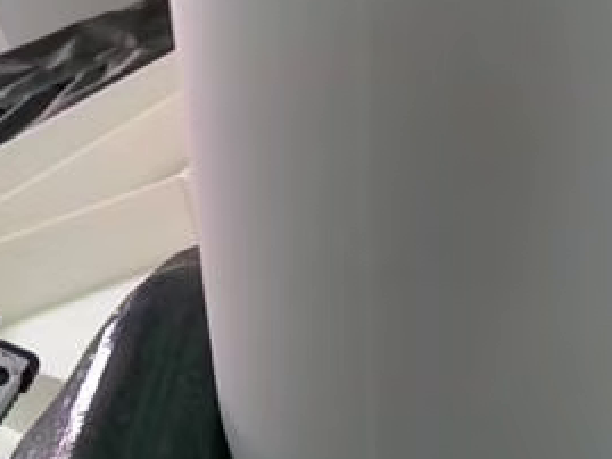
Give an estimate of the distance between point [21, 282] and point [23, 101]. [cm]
35.4 cm
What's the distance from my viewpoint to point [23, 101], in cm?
68.7 cm
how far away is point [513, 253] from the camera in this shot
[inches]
2.1 in
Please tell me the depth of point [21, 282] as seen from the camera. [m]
0.367 m
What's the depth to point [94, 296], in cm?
37.4 cm
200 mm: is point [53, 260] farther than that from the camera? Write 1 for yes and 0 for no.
1
